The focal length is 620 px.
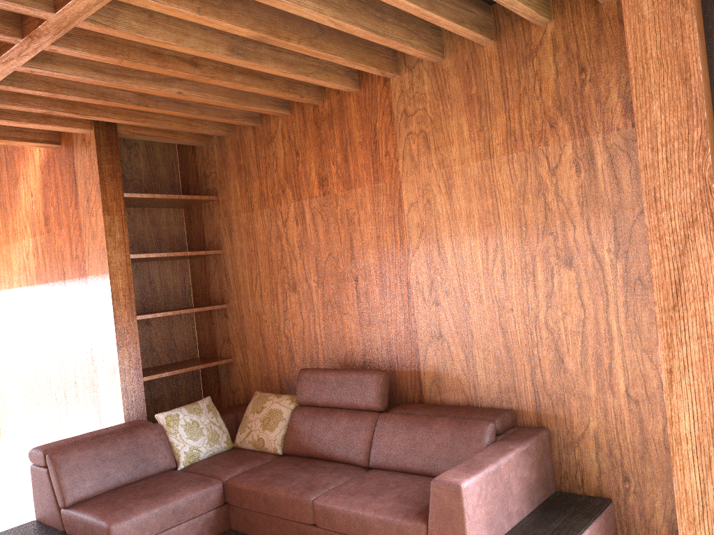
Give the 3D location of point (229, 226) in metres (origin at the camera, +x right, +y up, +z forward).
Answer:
(-0.94, 0.31, 4.25)

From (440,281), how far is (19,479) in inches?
144

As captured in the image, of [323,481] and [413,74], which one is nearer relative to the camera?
[323,481]

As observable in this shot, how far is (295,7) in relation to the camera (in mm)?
2316

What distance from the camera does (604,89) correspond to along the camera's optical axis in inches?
103

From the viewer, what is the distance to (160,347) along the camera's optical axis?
435 cm

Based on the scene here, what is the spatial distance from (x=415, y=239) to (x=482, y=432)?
106 cm

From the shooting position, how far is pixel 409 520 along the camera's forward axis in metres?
2.42

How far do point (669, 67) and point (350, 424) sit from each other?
260 centimetres

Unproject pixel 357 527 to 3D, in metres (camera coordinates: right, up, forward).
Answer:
(-0.04, -1.07, 2.58)

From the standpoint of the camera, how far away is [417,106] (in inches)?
126

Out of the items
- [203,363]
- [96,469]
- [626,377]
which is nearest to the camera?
[626,377]

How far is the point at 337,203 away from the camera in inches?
142

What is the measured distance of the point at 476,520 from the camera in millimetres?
2298

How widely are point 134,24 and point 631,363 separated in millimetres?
2436

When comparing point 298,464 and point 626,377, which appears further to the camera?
point 298,464

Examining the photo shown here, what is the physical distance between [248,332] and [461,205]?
1851 millimetres

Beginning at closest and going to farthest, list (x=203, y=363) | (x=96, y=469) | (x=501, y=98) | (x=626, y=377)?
(x=626, y=377), (x=501, y=98), (x=96, y=469), (x=203, y=363)

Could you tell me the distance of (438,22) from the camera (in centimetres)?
261

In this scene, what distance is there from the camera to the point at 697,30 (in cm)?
91

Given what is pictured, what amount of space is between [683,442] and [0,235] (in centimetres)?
497

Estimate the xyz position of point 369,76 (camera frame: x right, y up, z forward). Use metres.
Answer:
(0.02, 1.07, 3.39)

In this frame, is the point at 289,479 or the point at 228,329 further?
the point at 228,329
